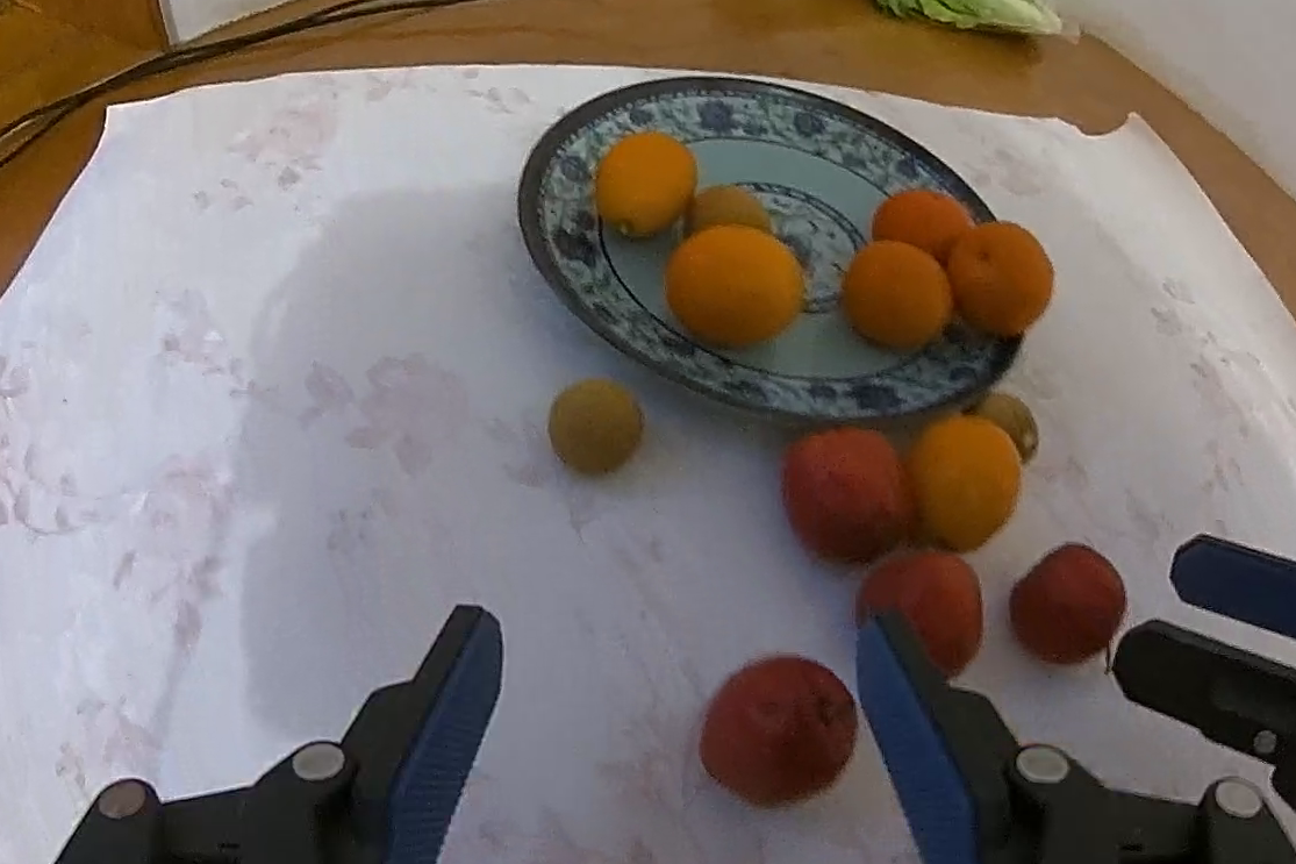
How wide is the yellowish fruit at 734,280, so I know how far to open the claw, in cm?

About 3.8 cm.

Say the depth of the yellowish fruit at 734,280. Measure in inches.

The depth is 7.3 in.

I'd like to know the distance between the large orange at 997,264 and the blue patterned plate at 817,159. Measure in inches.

Straight line: 4.1 in.

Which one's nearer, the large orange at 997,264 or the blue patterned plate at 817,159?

The large orange is closer to the camera.

